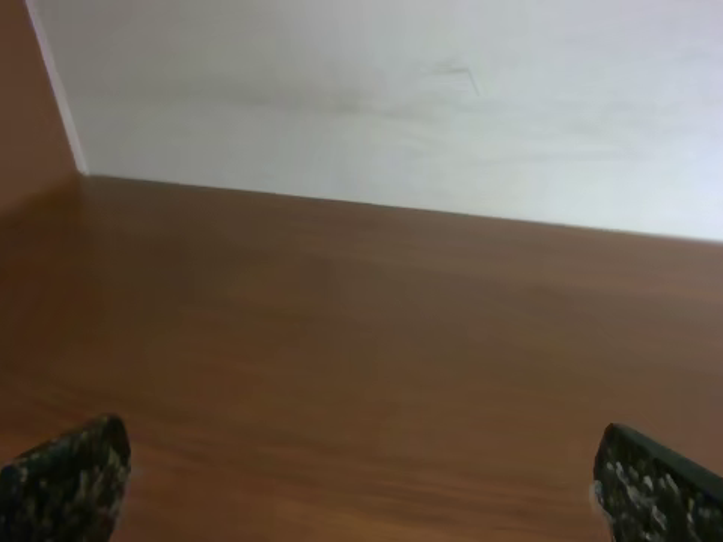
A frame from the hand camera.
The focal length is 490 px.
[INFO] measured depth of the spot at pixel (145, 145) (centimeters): 69.0
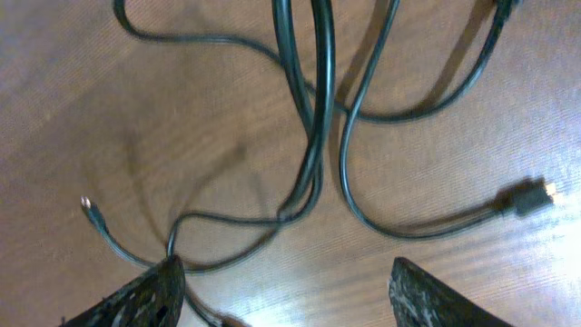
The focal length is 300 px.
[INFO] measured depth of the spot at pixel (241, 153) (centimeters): 23.9
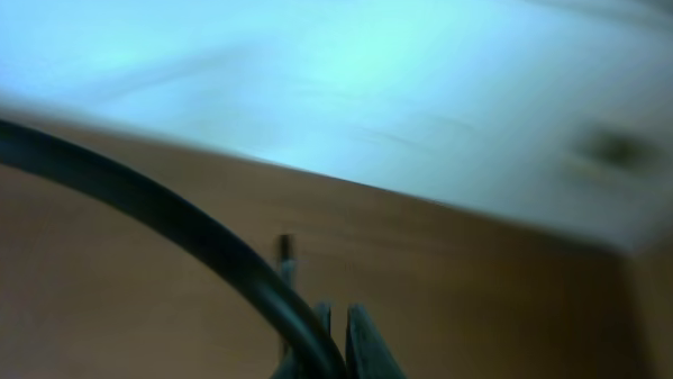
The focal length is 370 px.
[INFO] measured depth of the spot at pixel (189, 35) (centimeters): 47.9
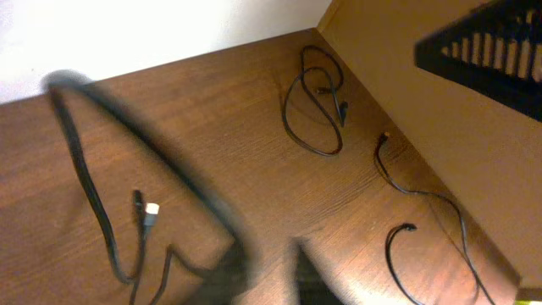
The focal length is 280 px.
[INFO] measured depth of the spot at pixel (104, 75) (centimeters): 46.3
